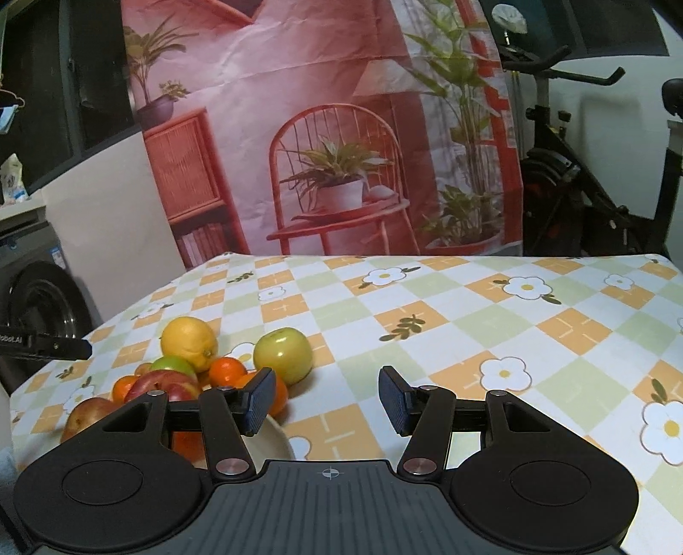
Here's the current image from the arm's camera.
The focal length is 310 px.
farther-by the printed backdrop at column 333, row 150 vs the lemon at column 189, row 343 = 61cm
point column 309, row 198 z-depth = 93cm
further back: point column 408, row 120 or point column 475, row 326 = Point column 408, row 120
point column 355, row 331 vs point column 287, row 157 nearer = Point column 355, row 331
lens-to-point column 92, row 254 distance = 111cm
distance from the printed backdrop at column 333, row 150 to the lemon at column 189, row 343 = 79cm
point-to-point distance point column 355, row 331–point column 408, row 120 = 86cm
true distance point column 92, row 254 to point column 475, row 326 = 145cm
